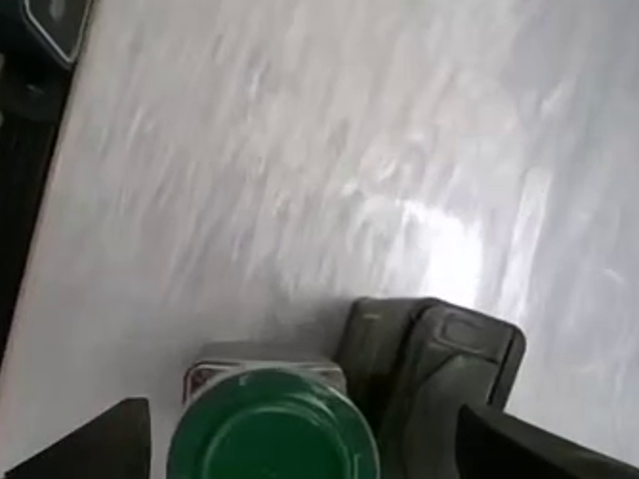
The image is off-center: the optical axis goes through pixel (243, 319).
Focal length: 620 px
Q1. from the fingertips to the green round-capped spice, what's the x, y, z offset in centimetres? axes are x right, y down, z forward.
A1. (-0.7, 0.9, 0.6)

